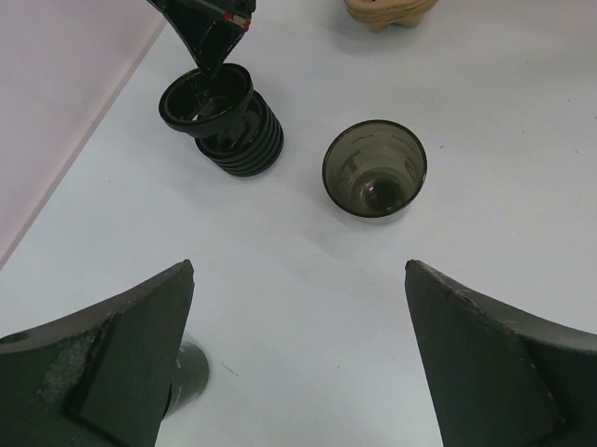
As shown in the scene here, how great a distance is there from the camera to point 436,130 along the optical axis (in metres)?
0.396

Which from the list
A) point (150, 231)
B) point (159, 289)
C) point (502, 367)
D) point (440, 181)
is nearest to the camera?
point (502, 367)

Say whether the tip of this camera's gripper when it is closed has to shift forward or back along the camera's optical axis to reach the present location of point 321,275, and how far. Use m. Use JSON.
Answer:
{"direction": "forward", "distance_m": 0.247}

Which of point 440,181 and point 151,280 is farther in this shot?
point 440,181

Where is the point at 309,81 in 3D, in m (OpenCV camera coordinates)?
(0.009, -0.182, 0.456)

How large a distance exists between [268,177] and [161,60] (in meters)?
0.268

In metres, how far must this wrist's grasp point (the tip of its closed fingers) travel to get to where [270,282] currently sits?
0.268

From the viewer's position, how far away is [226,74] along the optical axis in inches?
13.97

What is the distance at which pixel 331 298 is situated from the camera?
388 millimetres

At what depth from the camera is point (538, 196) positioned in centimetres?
35.3

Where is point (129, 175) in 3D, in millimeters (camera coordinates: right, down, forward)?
(-240, -71, 505)

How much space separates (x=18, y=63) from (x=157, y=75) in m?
0.164

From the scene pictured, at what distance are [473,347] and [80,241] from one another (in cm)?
54.3

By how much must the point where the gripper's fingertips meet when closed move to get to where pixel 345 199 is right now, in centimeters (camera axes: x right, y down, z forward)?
(4.7, -4.5, 22.4)

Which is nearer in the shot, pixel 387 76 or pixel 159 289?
pixel 159 289

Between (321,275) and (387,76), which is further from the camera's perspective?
(387,76)

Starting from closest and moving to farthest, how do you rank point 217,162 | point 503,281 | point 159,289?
point 159,289 < point 503,281 < point 217,162

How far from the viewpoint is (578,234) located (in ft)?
1.105

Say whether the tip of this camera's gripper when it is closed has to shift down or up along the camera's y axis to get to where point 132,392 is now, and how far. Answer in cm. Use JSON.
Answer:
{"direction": "down", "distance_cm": 2.7}

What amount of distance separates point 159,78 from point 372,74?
0.310 metres

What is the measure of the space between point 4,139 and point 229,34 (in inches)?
14.91

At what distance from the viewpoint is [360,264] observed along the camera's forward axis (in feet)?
1.271

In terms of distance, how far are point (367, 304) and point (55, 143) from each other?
19.94 inches

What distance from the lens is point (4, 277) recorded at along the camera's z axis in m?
0.532

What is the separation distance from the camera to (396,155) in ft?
1.144

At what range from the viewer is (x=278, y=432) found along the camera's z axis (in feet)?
1.224

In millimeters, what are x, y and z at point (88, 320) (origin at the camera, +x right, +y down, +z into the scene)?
(-51, 23, 86)
